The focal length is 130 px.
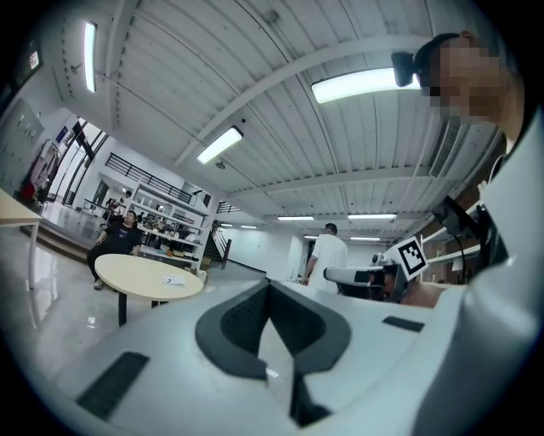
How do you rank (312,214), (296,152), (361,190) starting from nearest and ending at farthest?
(296,152) → (361,190) → (312,214)

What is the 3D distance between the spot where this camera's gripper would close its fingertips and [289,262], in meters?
5.697

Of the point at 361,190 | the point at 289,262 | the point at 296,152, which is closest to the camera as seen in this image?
the point at 296,152

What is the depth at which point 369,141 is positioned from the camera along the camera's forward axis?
1395 millimetres

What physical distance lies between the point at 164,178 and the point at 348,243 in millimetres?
10753

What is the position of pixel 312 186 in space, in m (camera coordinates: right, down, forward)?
(0.872, -0.642, 2.531)

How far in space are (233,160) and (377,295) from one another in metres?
2.885

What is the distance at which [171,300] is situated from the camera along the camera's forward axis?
0.616m

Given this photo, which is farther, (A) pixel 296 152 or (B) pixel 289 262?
(B) pixel 289 262

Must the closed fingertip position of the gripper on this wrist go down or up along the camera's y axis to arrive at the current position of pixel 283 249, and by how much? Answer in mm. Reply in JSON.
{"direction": "down", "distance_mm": 1324}

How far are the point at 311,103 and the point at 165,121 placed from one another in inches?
95.59

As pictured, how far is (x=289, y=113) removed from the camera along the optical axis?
137.4 centimetres

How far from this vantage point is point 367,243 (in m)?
5.156

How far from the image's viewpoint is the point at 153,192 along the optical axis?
2.302 metres

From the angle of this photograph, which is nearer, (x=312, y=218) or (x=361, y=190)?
(x=361, y=190)

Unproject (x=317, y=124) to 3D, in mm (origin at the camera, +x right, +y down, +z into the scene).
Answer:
(631, -1242, 1431)

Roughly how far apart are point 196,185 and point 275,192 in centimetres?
227.8

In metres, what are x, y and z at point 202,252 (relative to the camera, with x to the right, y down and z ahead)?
(-1.751, 0.896, 3.069)

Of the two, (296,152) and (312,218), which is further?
(312,218)

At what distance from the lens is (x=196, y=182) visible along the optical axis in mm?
3323

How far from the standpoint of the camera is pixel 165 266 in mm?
1193

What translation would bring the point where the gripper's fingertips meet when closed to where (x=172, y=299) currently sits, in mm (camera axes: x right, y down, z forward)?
(-633, 466, 511)

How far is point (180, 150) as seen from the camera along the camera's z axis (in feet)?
7.783

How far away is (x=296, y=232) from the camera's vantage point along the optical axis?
5.778 m

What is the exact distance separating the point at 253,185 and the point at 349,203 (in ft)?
8.740

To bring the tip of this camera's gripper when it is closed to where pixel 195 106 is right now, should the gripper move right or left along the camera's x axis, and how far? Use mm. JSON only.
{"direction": "left", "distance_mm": 1100}

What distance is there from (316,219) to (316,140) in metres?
2.646
